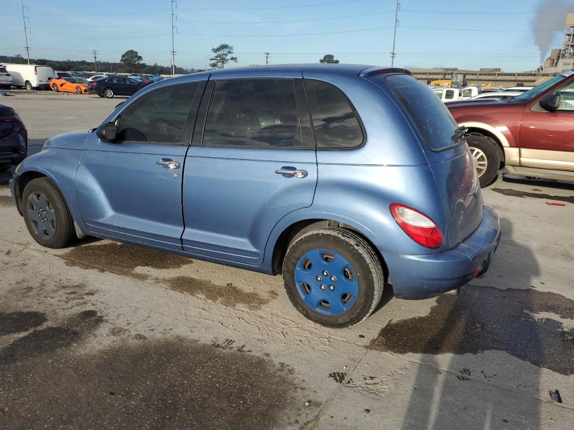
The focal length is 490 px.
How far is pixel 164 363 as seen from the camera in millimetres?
2985

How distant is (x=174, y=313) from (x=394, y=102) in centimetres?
218

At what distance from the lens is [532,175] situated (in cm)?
729

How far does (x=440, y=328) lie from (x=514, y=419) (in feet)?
3.26

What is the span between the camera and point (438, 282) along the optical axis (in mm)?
3062

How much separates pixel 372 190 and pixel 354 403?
1280 millimetres

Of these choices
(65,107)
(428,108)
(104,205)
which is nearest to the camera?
(428,108)

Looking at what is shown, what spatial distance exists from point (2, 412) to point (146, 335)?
965mm

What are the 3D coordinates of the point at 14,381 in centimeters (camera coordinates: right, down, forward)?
(-156, 95, 279)

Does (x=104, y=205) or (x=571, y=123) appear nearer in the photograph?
(x=104, y=205)

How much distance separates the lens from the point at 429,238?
3.00 m

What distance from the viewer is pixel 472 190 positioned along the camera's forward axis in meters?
3.58

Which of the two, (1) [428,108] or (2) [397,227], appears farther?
(1) [428,108]

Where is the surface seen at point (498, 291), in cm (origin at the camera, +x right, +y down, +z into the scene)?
(178, 65, 406)

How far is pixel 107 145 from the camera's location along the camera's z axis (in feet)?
13.9

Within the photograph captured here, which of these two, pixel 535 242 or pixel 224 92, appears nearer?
pixel 224 92

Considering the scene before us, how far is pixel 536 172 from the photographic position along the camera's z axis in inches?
285

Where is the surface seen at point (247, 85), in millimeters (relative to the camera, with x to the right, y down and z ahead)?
(-298, -976, 3677)

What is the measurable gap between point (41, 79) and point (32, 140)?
32.7 metres

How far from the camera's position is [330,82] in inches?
132

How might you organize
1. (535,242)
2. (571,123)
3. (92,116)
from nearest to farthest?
(535,242)
(571,123)
(92,116)

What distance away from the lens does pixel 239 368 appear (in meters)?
2.95

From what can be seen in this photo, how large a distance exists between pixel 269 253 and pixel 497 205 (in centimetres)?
450
